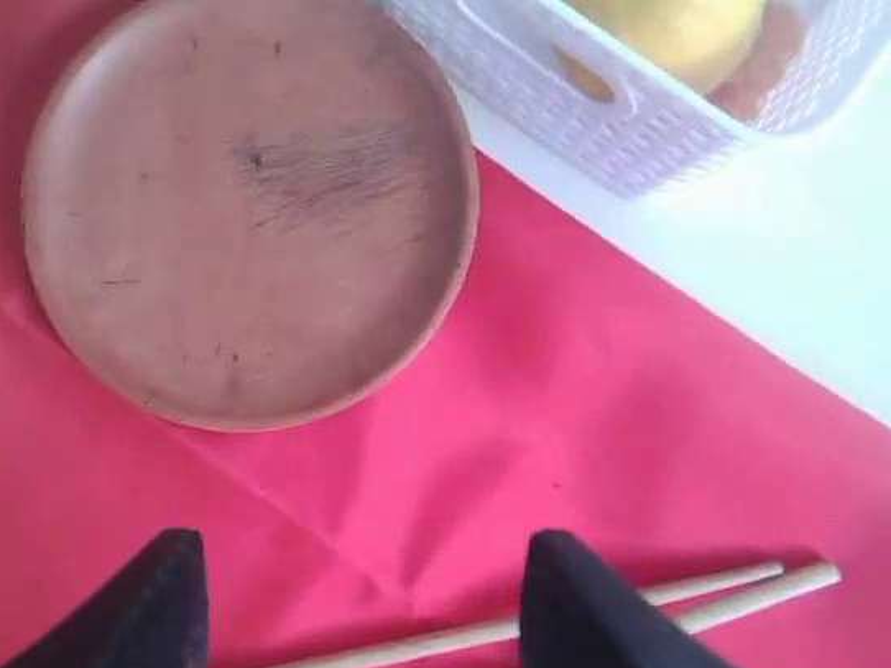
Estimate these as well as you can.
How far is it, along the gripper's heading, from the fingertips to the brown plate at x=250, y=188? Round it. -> About 18 centimeters
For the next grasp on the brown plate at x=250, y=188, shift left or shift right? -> Left
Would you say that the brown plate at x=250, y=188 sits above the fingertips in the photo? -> Yes
